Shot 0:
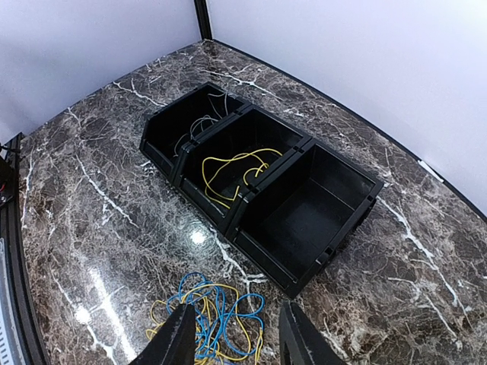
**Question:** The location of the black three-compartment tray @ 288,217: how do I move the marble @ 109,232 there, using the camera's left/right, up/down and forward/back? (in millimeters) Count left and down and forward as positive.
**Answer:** [-284, -32, -18]

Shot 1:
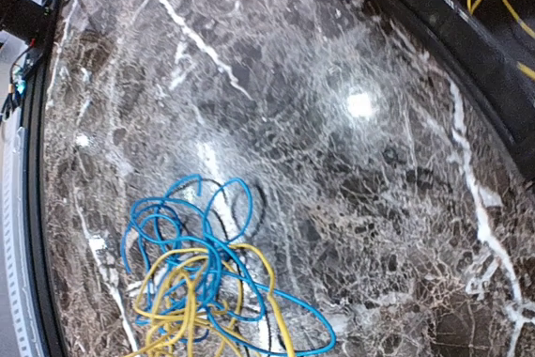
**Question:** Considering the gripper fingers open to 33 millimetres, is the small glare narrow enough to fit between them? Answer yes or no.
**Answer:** Yes.

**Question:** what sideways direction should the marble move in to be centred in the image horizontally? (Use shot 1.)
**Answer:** left

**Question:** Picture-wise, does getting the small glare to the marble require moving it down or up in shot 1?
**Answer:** down

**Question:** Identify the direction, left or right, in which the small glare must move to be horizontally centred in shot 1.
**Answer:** left

